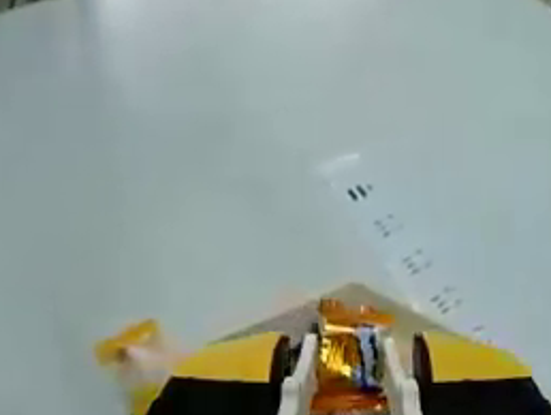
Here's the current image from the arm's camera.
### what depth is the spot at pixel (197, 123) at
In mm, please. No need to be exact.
approx. 449mm

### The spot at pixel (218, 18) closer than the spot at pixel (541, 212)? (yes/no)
no

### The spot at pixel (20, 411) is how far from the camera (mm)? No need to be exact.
approx. 273mm

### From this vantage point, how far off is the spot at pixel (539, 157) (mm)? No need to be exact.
approx. 447mm

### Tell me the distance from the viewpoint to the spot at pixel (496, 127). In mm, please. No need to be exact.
approx. 470mm

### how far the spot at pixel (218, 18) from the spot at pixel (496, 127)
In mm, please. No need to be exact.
approx. 383mm

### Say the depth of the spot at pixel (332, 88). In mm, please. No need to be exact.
approx. 490mm

